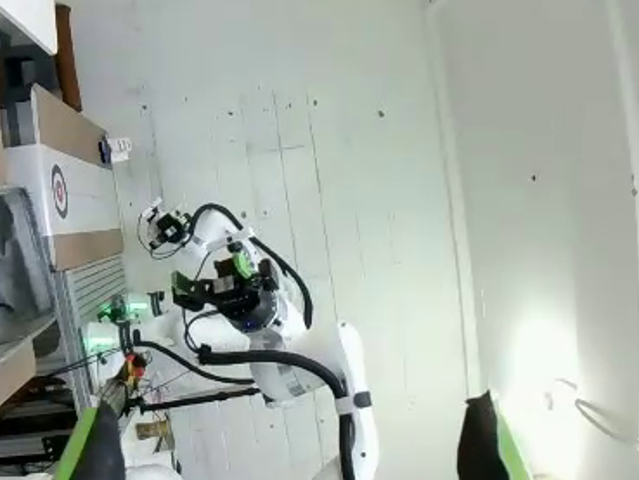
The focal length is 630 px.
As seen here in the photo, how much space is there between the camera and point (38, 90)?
185.9 cm

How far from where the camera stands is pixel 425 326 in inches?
145.52

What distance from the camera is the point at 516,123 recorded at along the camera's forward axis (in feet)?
9.223

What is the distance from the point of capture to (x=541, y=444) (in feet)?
9.722

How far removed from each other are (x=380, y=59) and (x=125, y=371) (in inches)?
90.45

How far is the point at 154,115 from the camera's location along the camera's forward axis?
3409mm

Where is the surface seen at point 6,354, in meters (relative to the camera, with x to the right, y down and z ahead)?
(-0.397, 0.146, 0.722)

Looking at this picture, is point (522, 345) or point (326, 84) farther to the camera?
point (326, 84)

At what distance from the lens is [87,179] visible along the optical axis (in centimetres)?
237.7

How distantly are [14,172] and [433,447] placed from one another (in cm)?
301.7

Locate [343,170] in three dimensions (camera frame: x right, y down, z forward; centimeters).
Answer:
(14.2, -39.5, 358.1)

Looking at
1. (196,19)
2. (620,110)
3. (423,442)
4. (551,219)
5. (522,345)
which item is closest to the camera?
(620,110)

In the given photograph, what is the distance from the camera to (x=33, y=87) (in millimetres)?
1824

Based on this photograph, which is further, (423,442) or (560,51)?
(423,442)

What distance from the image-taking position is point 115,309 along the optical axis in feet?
7.625

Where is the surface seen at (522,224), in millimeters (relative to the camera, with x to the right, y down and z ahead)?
(987, -77, 2951)

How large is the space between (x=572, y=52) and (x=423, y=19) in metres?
1.472

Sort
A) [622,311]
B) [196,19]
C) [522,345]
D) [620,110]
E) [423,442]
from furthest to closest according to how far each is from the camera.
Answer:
[423,442] > [196,19] > [522,345] > [622,311] > [620,110]

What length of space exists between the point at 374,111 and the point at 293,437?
199.5 cm

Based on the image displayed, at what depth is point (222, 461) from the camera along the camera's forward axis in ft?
11.942

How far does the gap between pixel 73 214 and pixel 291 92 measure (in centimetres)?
176.7

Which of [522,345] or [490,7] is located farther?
[522,345]

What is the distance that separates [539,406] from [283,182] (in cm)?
184.2
